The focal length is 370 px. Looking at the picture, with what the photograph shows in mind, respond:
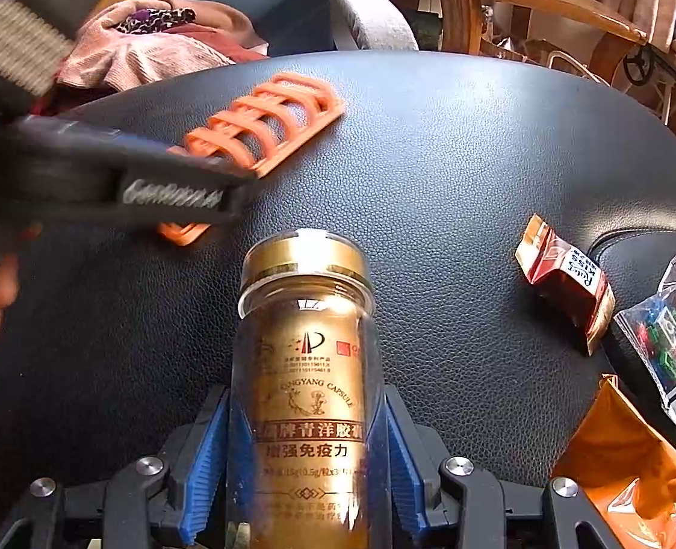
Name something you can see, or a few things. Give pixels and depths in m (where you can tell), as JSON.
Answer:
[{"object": "orange foil packet", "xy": [631, 482]}, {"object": "small red-brown sachet", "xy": [565, 285], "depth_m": 0.137}]

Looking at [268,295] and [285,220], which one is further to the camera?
[285,220]

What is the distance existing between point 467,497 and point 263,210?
0.513 ft

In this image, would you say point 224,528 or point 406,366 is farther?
point 406,366

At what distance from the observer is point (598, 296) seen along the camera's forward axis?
13.1 cm

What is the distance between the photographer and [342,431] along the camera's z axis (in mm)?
94

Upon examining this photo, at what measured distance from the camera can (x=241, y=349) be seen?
11.3cm

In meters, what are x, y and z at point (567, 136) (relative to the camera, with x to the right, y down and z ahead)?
(0.175, -0.105, 0.226)

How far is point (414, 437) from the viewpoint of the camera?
9.4cm

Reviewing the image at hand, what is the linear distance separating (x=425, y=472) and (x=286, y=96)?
0.204 metres

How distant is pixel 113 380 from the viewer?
134mm

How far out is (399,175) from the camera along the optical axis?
0.642 ft

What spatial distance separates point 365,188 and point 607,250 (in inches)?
5.62

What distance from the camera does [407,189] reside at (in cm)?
19.0

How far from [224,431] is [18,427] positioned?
12.2 cm

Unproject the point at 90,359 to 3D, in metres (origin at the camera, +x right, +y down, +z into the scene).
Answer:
(-0.112, 0.038, 0.139)

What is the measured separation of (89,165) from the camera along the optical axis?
0.067 metres

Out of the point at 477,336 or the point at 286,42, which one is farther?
the point at 286,42
